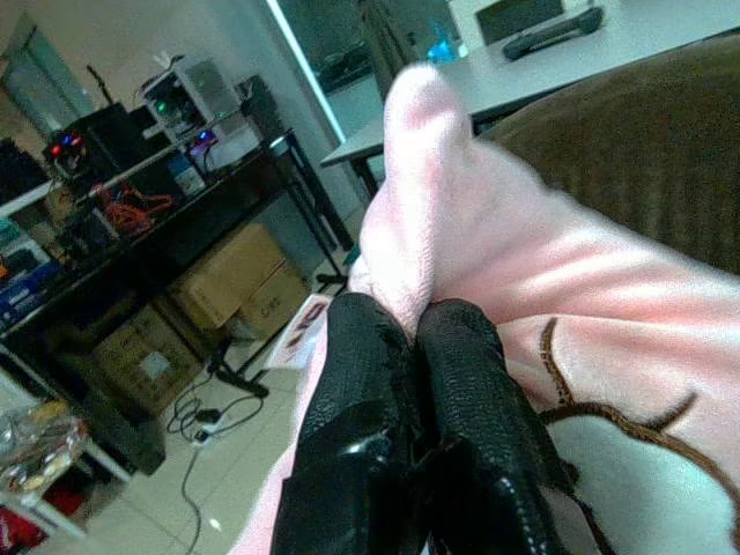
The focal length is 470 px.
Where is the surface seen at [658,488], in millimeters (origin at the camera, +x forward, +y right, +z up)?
(88, 54, -40)

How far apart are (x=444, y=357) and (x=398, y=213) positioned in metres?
0.04

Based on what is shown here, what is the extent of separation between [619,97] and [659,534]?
626mm

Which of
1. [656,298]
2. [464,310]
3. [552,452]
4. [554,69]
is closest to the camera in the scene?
[552,452]

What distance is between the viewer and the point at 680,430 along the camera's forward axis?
91mm

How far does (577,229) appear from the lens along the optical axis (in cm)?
12.0

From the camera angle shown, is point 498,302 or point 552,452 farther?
point 498,302

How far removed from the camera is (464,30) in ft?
4.56

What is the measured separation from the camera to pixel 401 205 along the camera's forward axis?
0.10 meters

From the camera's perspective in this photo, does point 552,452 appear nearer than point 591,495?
Yes

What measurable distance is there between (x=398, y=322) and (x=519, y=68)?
99.6 centimetres

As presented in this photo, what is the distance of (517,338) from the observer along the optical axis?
0.357 feet

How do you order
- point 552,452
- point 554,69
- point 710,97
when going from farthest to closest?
1. point 554,69
2. point 710,97
3. point 552,452

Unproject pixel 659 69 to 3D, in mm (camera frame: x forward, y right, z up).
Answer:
(566, 349, 248)

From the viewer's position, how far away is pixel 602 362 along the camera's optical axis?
0.10m

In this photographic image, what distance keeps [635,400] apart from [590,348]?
13mm

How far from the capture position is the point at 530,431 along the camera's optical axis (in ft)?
0.20

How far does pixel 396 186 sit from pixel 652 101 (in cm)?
59.2

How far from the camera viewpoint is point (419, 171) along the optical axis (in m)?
0.09

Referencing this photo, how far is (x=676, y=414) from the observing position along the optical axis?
0.305 feet

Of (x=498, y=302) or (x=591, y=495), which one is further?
(x=498, y=302)

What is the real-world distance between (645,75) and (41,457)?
5.977 feet

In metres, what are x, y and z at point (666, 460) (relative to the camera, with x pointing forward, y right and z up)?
(0.089, 0.056, -0.035)
